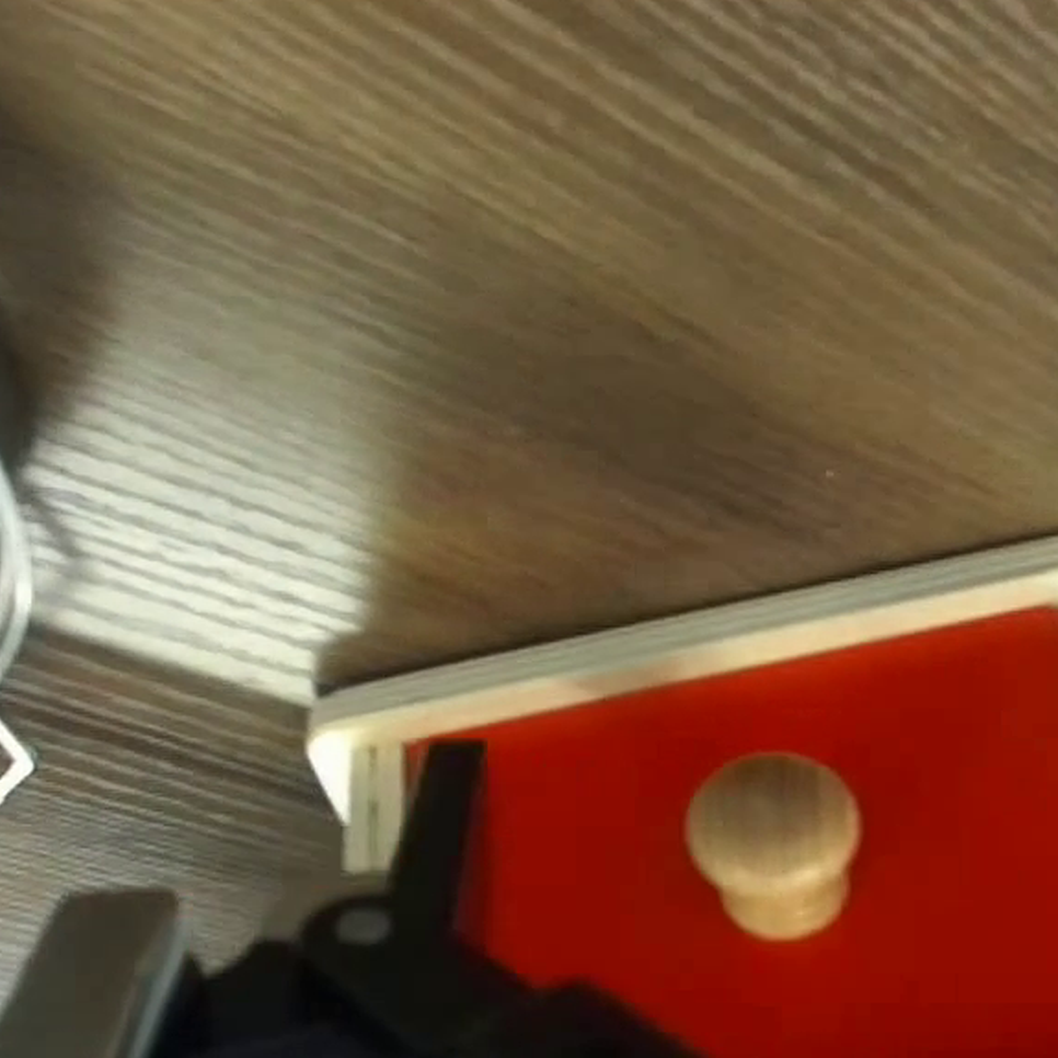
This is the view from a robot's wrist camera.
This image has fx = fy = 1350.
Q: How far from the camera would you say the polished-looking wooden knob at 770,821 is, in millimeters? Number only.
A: 180
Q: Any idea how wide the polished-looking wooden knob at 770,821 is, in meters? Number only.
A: 0.022
